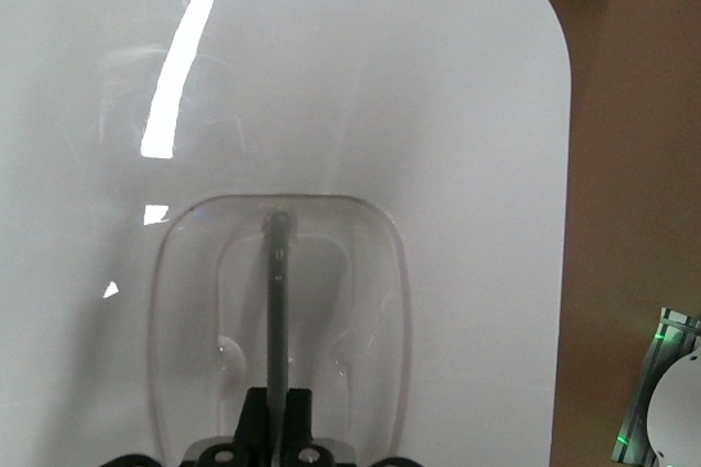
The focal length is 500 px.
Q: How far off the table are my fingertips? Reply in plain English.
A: The tool tip's height over the table is 10.5 inches.
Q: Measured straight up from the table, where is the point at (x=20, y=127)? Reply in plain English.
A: Relative to the table, the height of the point at (x=20, y=127) is 8.7 inches.
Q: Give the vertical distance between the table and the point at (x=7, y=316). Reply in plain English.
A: The point at (x=7, y=316) is 8.8 inches above the table.
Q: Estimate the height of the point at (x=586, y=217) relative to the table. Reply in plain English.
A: The point at (x=586, y=217) is 0.0 inches above the table.
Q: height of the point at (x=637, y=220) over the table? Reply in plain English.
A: Relative to the table, the height of the point at (x=637, y=220) is 0.0 inches.
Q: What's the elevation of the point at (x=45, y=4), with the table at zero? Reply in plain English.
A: The point at (x=45, y=4) is 8.9 inches above the table.
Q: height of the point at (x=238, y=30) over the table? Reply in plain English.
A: Measured up from the table, the point at (x=238, y=30) is at 9.0 inches.
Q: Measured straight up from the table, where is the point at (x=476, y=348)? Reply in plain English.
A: The point at (x=476, y=348) is 9.7 inches above the table.
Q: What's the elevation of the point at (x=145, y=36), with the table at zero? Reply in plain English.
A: The point at (x=145, y=36) is 8.8 inches above the table.
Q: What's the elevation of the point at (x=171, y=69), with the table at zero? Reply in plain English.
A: The point at (x=171, y=69) is 8.8 inches above the table.
